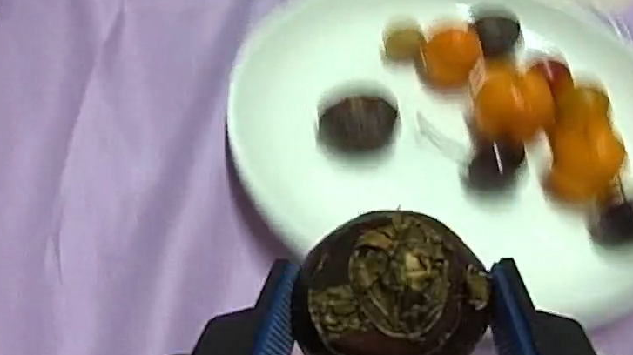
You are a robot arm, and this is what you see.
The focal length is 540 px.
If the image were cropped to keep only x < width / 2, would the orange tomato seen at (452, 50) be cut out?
yes
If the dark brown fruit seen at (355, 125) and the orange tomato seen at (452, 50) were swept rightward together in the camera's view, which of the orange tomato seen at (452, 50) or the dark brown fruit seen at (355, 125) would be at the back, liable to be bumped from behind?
the dark brown fruit
